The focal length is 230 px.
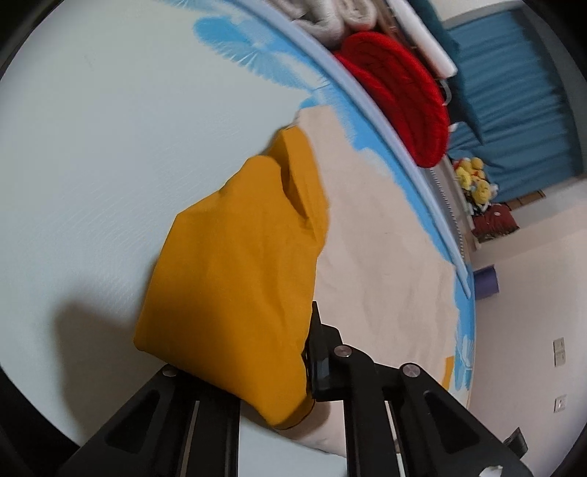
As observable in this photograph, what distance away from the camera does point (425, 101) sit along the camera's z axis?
53.7 centimetres

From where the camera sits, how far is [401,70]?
19.38 inches

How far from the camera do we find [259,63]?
29.1 centimetres

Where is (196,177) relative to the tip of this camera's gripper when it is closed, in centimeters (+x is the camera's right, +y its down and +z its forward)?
(-8.0, -9.5, 4.0)

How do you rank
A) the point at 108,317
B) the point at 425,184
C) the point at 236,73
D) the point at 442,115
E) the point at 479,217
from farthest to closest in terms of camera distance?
the point at 479,217
the point at 425,184
the point at 442,115
the point at 236,73
the point at 108,317

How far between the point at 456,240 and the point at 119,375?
59.27 inches

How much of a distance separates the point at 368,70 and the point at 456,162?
3.808 feet

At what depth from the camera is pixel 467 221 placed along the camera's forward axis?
1210mm

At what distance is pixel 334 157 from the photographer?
0.266m

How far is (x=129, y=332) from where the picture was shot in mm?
106

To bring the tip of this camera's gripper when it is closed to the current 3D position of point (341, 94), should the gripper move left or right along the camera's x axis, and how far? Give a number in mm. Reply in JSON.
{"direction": "right", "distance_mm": 130}

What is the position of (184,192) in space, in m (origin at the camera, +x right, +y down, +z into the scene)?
(-0.085, -0.045, 0.160)

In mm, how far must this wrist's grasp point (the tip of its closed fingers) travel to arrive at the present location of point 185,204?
111

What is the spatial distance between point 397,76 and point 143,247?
0.812 metres

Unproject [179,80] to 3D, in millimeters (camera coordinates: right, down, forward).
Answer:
(-125, -186, 175)

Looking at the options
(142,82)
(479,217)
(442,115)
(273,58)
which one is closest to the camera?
(142,82)

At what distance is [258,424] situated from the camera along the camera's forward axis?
13.8cm

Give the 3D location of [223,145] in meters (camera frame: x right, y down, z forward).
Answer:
(-0.068, -0.101, 0.198)

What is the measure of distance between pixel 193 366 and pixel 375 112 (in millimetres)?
730

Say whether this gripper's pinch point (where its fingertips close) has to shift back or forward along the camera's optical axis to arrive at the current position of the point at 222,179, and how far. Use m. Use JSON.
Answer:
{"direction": "forward", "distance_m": 0.058}

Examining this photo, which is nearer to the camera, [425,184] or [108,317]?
[108,317]

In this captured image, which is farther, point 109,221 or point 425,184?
point 425,184

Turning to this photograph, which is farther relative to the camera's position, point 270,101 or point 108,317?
point 270,101

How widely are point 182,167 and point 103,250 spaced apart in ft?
0.301

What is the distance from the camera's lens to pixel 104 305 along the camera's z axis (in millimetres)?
100

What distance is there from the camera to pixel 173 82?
0.555 ft

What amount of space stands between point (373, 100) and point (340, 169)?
22.90 inches
